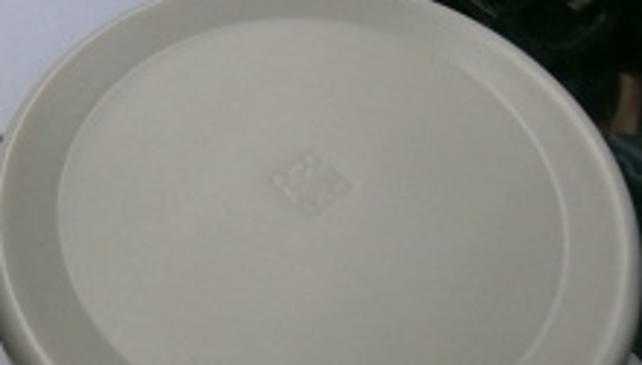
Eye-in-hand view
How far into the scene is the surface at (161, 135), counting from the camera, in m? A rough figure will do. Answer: around 0.08m
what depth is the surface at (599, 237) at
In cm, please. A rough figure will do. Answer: around 8cm
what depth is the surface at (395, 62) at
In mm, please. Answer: around 94mm
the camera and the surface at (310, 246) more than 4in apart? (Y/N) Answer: N
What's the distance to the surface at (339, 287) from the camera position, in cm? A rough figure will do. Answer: around 7cm
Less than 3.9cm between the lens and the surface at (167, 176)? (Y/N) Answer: N
